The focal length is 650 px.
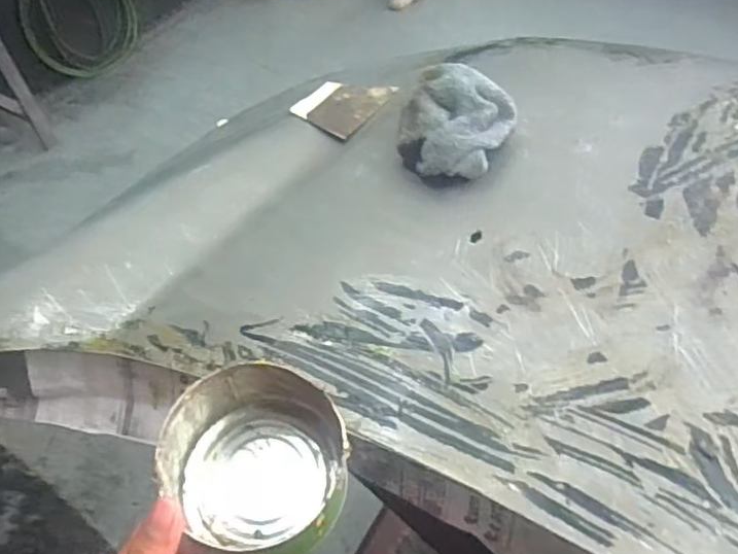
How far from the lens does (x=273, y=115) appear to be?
86.8 centimetres

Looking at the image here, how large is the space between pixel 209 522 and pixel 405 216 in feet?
1.296

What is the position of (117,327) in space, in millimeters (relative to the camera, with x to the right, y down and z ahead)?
(-250, 50, 660)

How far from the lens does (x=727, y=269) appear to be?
60.1 cm

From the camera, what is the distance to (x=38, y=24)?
2498mm

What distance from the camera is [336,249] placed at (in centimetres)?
68.6

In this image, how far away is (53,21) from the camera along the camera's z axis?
253.2 cm

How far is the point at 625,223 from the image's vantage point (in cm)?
64.9

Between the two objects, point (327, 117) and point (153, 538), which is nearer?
point (153, 538)

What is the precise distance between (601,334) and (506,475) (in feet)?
0.506

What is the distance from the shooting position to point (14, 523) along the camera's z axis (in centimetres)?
144.4

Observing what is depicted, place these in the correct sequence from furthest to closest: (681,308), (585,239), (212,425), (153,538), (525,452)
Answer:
(585,239) → (681,308) → (525,452) → (212,425) → (153,538)

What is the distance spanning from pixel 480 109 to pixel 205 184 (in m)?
0.334

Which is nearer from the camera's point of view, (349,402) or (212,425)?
(212,425)

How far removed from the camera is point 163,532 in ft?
1.077

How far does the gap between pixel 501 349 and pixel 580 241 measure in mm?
151

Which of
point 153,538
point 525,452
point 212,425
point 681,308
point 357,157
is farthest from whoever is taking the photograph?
point 357,157

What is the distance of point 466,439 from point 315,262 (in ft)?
0.806

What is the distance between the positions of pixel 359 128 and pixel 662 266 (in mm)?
398

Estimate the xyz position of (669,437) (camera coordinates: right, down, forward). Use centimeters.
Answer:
(23.1, 12.2, 51.0)

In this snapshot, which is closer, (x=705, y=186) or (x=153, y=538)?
(x=153, y=538)

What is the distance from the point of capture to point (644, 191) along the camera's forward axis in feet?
2.212

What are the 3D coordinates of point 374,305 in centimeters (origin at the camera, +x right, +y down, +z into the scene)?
(0.5, 2.6, 63.0)
